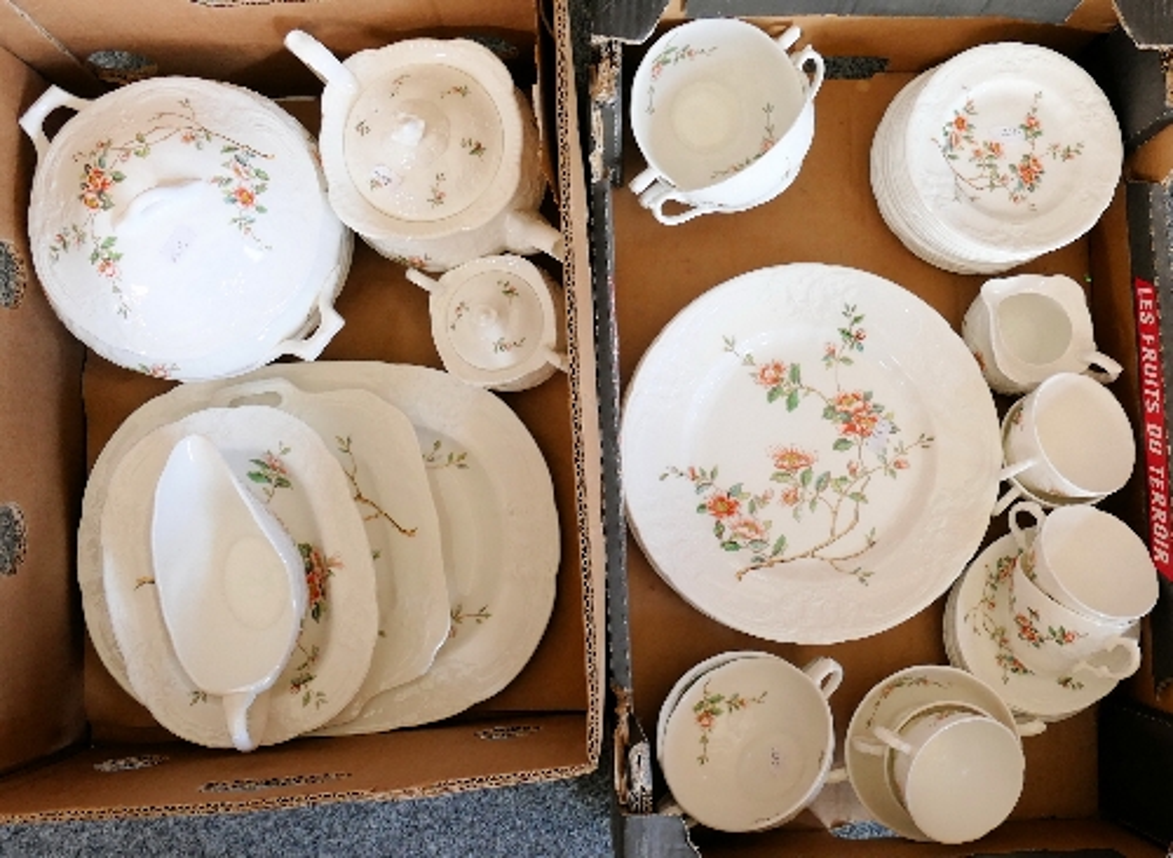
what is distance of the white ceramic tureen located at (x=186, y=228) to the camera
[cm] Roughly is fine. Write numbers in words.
one hundred three centimetres
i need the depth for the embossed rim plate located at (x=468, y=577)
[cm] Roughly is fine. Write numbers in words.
one hundred thirteen centimetres
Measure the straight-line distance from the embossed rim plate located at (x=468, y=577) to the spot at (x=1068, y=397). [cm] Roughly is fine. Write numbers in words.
forty-four centimetres
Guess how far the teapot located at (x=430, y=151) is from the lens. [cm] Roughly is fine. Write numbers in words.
one hundred six centimetres
